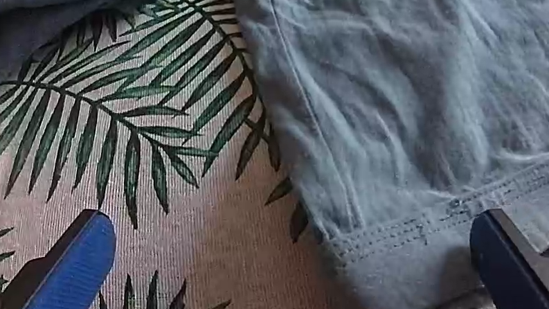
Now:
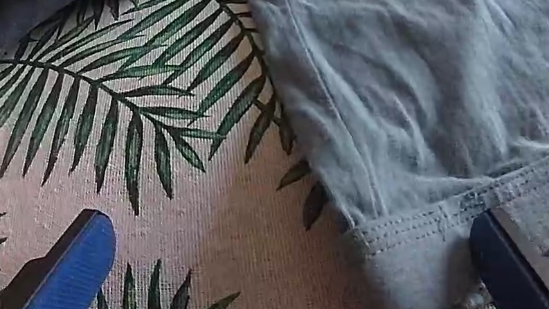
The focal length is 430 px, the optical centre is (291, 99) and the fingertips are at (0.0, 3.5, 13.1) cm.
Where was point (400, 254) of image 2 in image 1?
[374, 263]
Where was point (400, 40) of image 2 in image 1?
[385, 58]
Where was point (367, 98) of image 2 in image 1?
[351, 116]
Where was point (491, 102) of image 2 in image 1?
[473, 116]
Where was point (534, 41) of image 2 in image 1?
[519, 53]
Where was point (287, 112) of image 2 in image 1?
[275, 130]
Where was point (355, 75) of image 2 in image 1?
[340, 93]
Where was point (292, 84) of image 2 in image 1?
[280, 103]
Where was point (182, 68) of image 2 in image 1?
[177, 89]
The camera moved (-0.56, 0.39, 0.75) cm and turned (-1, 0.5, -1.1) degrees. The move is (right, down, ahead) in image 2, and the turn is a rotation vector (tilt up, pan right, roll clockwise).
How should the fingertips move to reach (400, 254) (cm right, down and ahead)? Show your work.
Match in image 1: (374, 263)
Lens distortion: noticeable, but triangulation still works here
Corrected for the turn = (374, 263) rotated by (1, -0.5, 1.1) degrees = (367, 256)
Shift in x = 367 - 400 = -33 px
Pixels from centre = 367 - 291 = 76 px
Depth = (focal length × move right - pixels from centre × move ahead) / shift = (430 × (-0.56) - 76 × 0.75) / (-33) = (-240.8 - 57) / (-33) = -297.8 / (-33) = 9.0 cm
Right of the camera ≈ 2.5 cm
Down from the camera ≈ 3.5 cm
From the fingertips = (right, down, depth) - fingertips = (2.5, 3.5, 9.0) - (0.0, 3.5, 13.1) = (2.5, 0.0, -4.1) cm
Between the fingers? maybe
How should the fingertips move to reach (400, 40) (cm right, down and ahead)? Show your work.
Match in image 1: (385, 58)
Lens distortion: too large to triangulate
Estimated depth ≈ 15.6 cm
Right of the camera ≈ 4.1 cm
Down from the camera ≈ -2.2 cm
From the fingertips = (right, down, depth) - fingertips = (4.1, -2.2, 15.6) - (0.0, 3.5, 13.1) = (4.1, -5.7, 2.5) cm
Between the fingers? no
